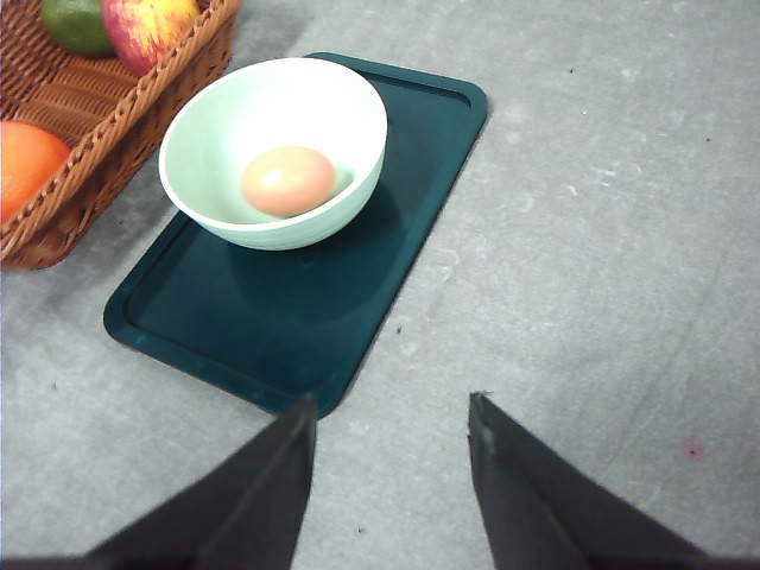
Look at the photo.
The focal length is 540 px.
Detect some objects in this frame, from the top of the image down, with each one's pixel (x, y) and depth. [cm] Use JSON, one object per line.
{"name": "red yellow apple", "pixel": [139, 32], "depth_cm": 37.6}
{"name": "light green bowl", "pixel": [328, 107], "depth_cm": 34.8}
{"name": "brown wicker basket", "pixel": [113, 119], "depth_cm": 33.9}
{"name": "orange fruit", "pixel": [30, 154], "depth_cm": 33.2}
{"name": "brown egg", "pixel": [282, 181], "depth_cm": 32.4}
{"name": "dark green tray", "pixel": [266, 329], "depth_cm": 31.6}

